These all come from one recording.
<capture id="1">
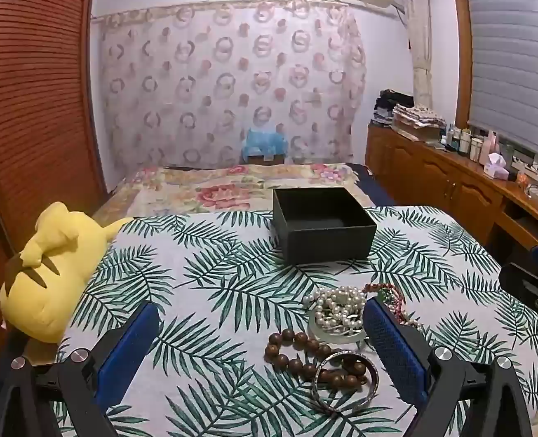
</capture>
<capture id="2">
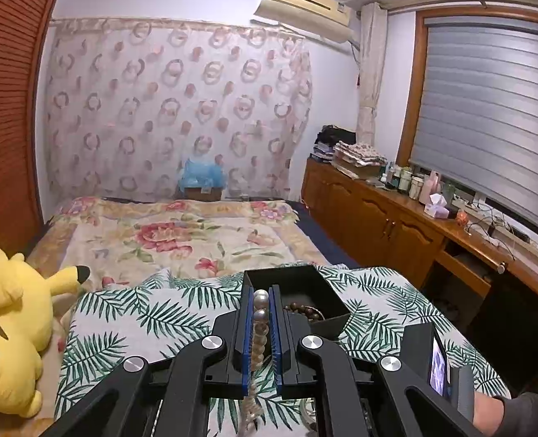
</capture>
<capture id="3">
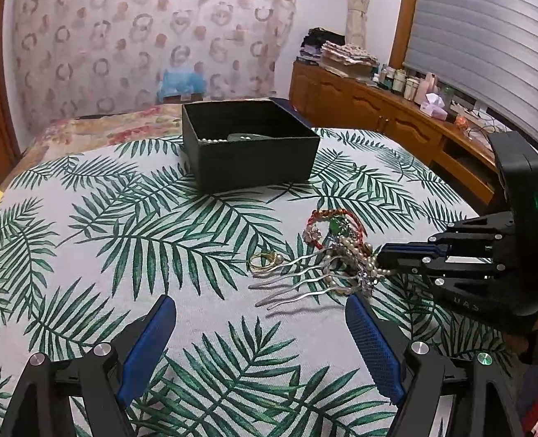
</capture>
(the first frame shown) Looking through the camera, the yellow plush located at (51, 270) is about 17 inches away.
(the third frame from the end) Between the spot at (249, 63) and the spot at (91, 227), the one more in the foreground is the spot at (91, 227).
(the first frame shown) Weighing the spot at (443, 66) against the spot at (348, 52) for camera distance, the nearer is the spot at (443, 66).
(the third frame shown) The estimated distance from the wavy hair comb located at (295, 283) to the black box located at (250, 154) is 5 inches.
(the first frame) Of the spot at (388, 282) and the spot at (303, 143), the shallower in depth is the spot at (388, 282).
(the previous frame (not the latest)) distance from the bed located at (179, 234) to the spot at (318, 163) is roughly 60 inches
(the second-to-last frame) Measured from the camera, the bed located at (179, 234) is 45 inches away.
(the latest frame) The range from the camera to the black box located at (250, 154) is 9 inches.
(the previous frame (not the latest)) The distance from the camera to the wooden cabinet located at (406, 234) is 55 inches.
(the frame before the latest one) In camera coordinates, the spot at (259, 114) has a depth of 81 inches.
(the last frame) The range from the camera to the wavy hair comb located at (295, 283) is 7 inches.
